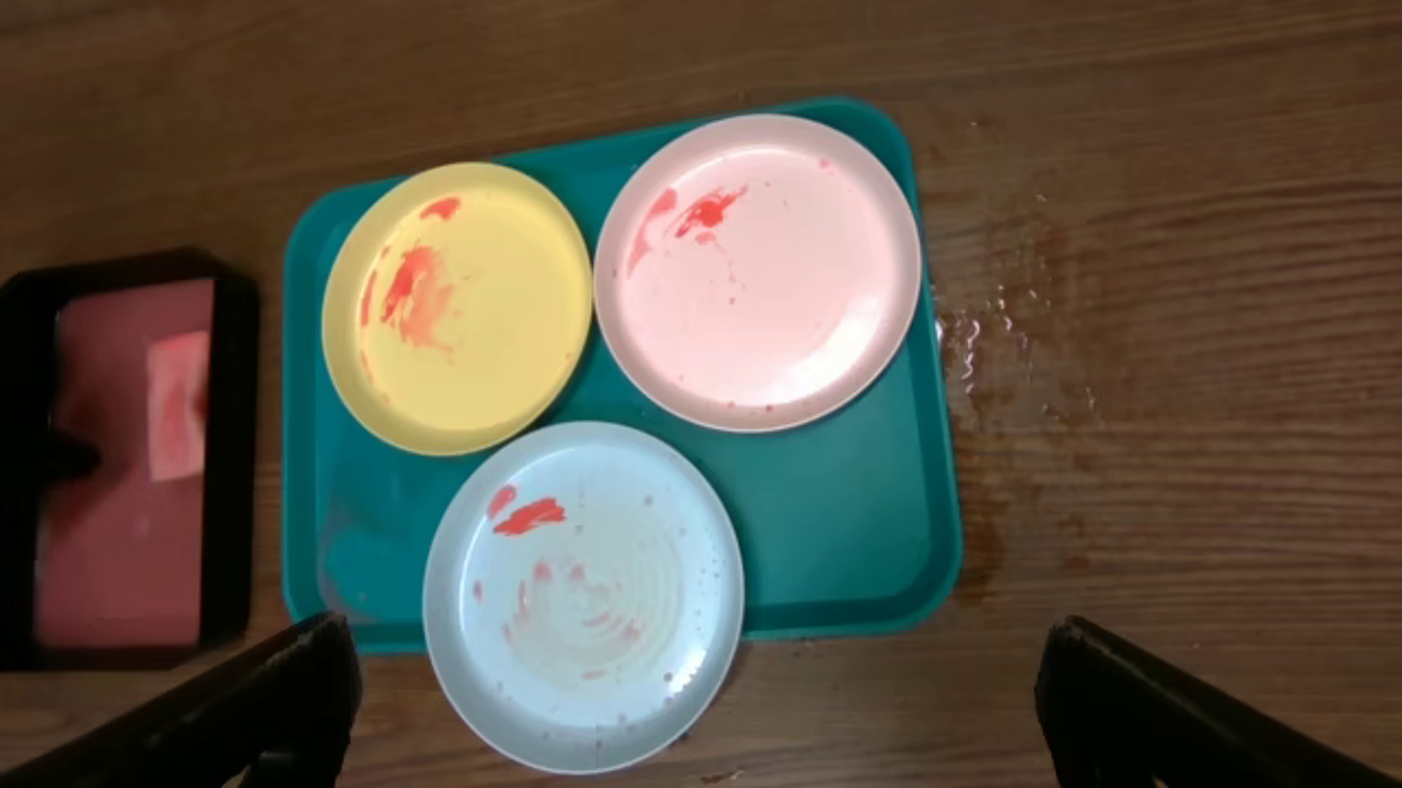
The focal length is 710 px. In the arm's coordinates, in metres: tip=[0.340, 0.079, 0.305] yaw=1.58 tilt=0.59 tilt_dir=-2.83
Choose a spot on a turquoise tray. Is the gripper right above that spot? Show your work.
Turquoise tray: at (835, 489)
Where the gripper would land: (803, 524)
Gap right in the picture ≈ 0.018 m
Gap up in the picture ≈ 0.020 m
Picture right, in the arm's axes = (cos(yaw), sin(yaw)) = (cos(1.58), sin(1.58)) = (-0.009, 1.000)
Picture up, in the arm's axes = (-sin(yaw), cos(yaw)) = (-1.000, -0.009)
Move = gap right · picture right + gap up · picture up = 0.018 · (-0.009, 1.000) + 0.020 · (-1.000, -0.009) = (-0.020, 0.018) m
Goal = tip + move = (0.340, 0.079) + (-0.020, 0.018) = (0.320, 0.097) m
Length of the move = √((-0.020)² + 0.018²) = 0.027 m
Lined up (within 0.02 m)? 0.027 ≥ 0.02, so no
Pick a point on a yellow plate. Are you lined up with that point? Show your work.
Yellow plate: at (454, 307)
Where the gripper would land: (803, 524)
Gap right in the picture ≈ -0.221 m
Gap up in the picture ≈ 0.133 m
Picture right, in the arm's axes = (cos(yaw), sin(yaw)) = (cos(1.58), sin(1.58)) = (-0.009, 1.000)
Picture up, in the arm's axes = (-sin(yaw), cos(yaw)) = (-1.000, -0.009)
Move = gap right · picture right + gap up · picture up = -0.221 · (-0.009, 1.000) + 0.133 · (-1.000, -0.009) = (-0.131, -0.222) m
Goal = tip + move = (0.340, 0.079) + (-0.131, -0.222) = (0.209, -0.143) m
Length of the move = √((-0.131)² + (-0.222)²) = 0.258 m
Lined up (within 0.02 m)? 0.258 ≥ 0.02, so no
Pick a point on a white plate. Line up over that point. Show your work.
White plate: at (581, 581)
Where the gripper would land: (803, 524)
Gap right in the picture ≈ -0.125 m
Gap up in the picture ≈ -0.034 m
Picture right, in the arm's axes = (cos(yaw), sin(yaw)) = (cos(1.58), sin(1.58)) = (-0.009, 1.000)
Picture up, in the arm's axes = (-sin(yaw), cos(yaw)) = (-1.000, -0.009)
Move = gap right · picture right + gap up · picture up = -0.125 · (-0.009, 1.000) + (-0.034) · (-1.000, -0.009) = (0.035, -0.125) m
Goal = tip + move = (0.340, 0.079) + (0.035, -0.125) = (0.375, -0.046) m
Length of the move = √(0.035² + (-0.125)²) = 0.130 m
Lined up to begin with (within 0.02 m)? 0.130 ≥ 0.02, so no
